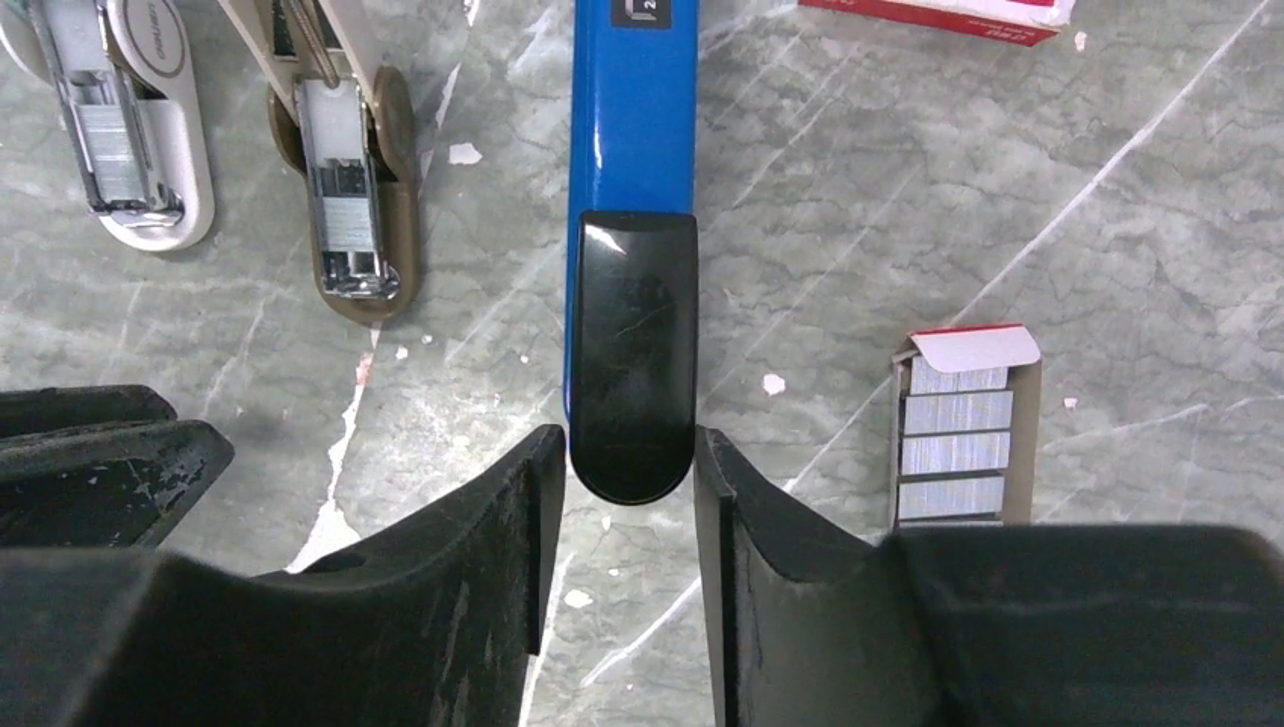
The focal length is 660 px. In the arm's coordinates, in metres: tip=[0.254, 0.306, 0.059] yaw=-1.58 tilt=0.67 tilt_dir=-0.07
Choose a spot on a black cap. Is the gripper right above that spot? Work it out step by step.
Black cap: pixel (633, 364)
Where the gripper would land: (628, 442)
Error right in the image ≈ 0.001 m
Error up in the image ≈ 0.020 m
Image right, in the arm's axes = (cos(yaw), sin(yaw)) = (cos(-1.58), sin(-1.58)) = (-0.009, -1.000)
Image up, in the arm's axes = (-sin(yaw), cos(yaw)) = (1.000, -0.009)
Move = error right × image right + error up × image up = 0.001 × (-0.009, -1.000) + 0.020 × (1.000, -0.009) = (0.020, -0.001) m
New position = tip + move = (0.254, 0.306) + (0.020, -0.001) = (0.274, 0.305) m
Length of the move = √(0.020² + (-0.001)²) = 0.02002 m
Lined up (within 0.02 m)? 0.02002 ≥ 0.02, so no
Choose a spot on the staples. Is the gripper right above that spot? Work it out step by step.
Staples: pixel (959, 432)
Where the gripper would land: (628, 442)
Error right in the image ≈ 0.102 m
Error up in the image ≈ -0.015 m
Image right, in the arm's axes = (cos(yaw), sin(yaw)) = (cos(-1.58), sin(-1.58)) = (-0.009, -1.000)
Image up, in the arm's axes = (-sin(yaw), cos(yaw)) = (1.000, -0.009)
Move = error right × image right + error up × image up = 0.102 × (-0.009, -1.000) + (-0.015) × (1.000, -0.009) = (-0.016, -0.102) m
New position = tip + move = (0.254, 0.306) + (-0.016, -0.102) = (0.238, 0.204) m
Length of the move = √((-0.016)² + (-0.102)²) = 0.103 m
Lined up (within 0.02 m)? 0.103 ≥ 0.02, so no
